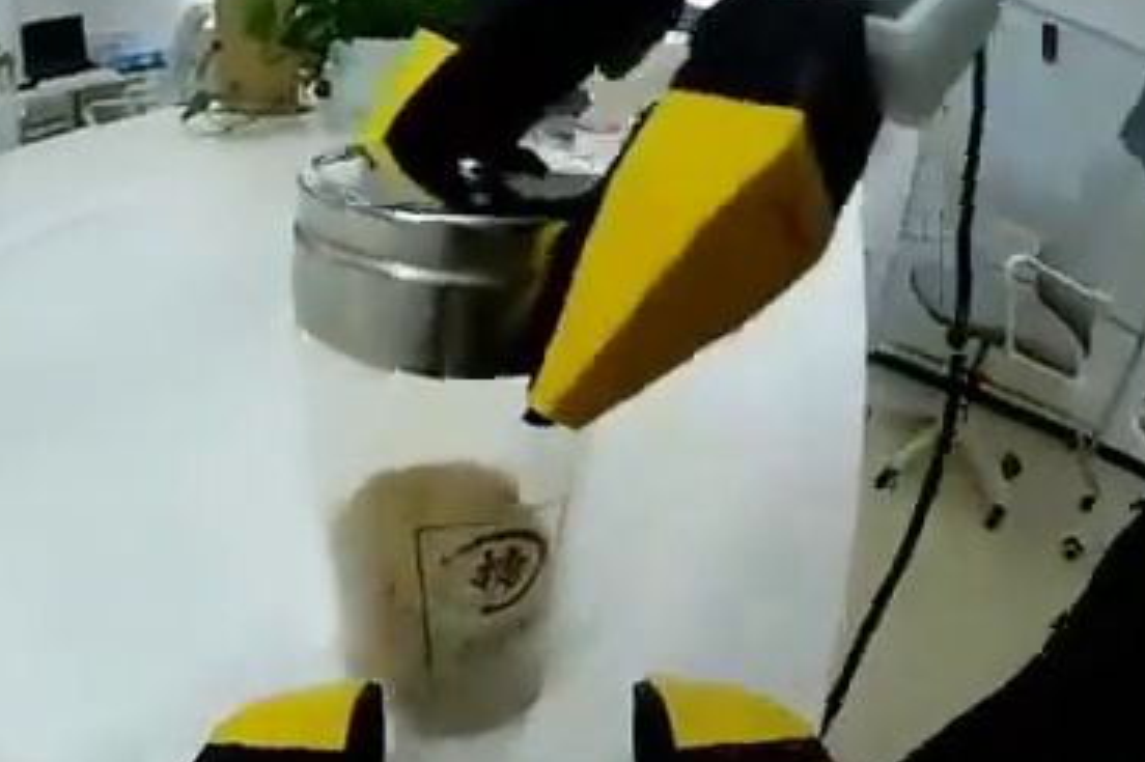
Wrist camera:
How far is the shiny metal lid seen at (415, 287) from me, looking through this camera? Tell me briefly.
Answer: Looks like 9 centimetres.
width check, the shiny metal lid seen at (415, 287) vs 1 centimetre: is it wider
Write 1 for yes and 0 for no.
Answer: 1
